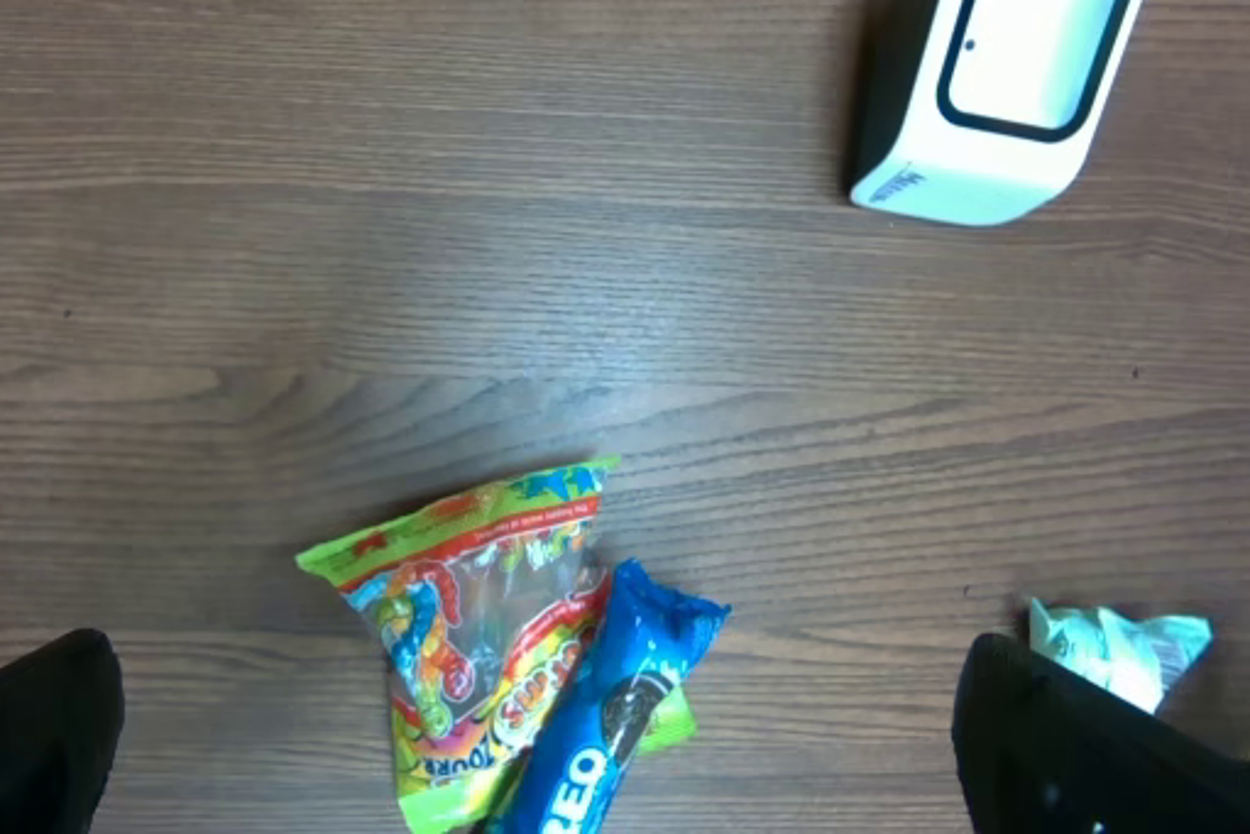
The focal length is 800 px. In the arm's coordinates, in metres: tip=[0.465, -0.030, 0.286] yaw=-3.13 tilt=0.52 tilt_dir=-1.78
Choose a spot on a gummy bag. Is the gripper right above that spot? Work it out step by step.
Gummy bag: at (470, 578)
Going straight down, the gripper lands at: (451, 501)
Gap right in the picture ~ 0.008 m
Gap up in the picture ~ -0.031 m
Picture right, in the arm's axes = (cos(yaw), sin(yaw)) = (cos(-3.13), sin(-3.13)) = (-1.000, -0.012)
Picture up, in the arm's axes = (-sin(yaw), cos(yaw)) = (0.012, -1.000)
Move = gap right * picture right + gap up * picture up = 0.008 * (-1.000, -0.012) + (-0.031) * (0.012, -1.000) = (-0.008, 0.031) m
New position = tip + move = (0.465, -0.030) + (-0.008, 0.031) = (0.457, 0.001) m
Length of the move = sqrt((-0.008)**2 + 0.031**2) = 0.032 m
Lined up (within 0.02 m)? 0.032 >= 0.02, so no
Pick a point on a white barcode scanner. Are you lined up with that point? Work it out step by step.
White barcode scanner: at (1004, 30)
Going straight down, the gripper lands at: (451, 501)
Gap right in the picture ~ 0.232 m
Gap up in the picture ~ 0.205 m
Picture right, in the arm's axes = (cos(yaw), sin(yaw)) = (cos(-3.13), sin(-3.13)) = (-1.000, -0.012)
Picture up, in the arm's axes = (-sin(yaw), cos(yaw)) = (0.012, -1.000)
Move = gap right * picture right + gap up * picture up = 0.232 * (-1.000, -0.012) + 0.205 * (0.012, -1.000) = (-0.230, -0.208) m
New position = tip + move = (0.465, -0.030) + (-0.230, -0.208) = (0.235, -0.238) m
Length of the move = sqrt((-0.230)**2 + (-0.208)**2) = 0.310 m
Lined up (within 0.02 m)? 0.310 >= 0.02, so no
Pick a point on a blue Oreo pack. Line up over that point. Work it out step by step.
Blue Oreo pack: at (661, 624)
Going straight down, the gripper lands at: (451, 501)
Gap right in the picture ~ 0.090 m
Gap up in the picture ~ -0.052 m
Picture right, in the arm's axes = (cos(yaw), sin(yaw)) = (cos(-3.13), sin(-3.13)) = (-1.000, -0.012)
Picture up, in the arm's axes = (-sin(yaw), cos(yaw)) = (0.012, -1.000)
Move = gap right * picture right + gap up * picture up = 0.090 * (-1.000, -0.012) + (-0.052) * (0.012, -1.000) = (-0.091, 0.051) m
New position = tip + move = (0.465, -0.030) + (-0.091, 0.051) = (0.374, 0.021) m
Length of the move = sqrt((-0.091)**2 + 0.051**2) = 0.104 m
Already lined up (within 0.02 m)? 0.104 >= 0.02, so no
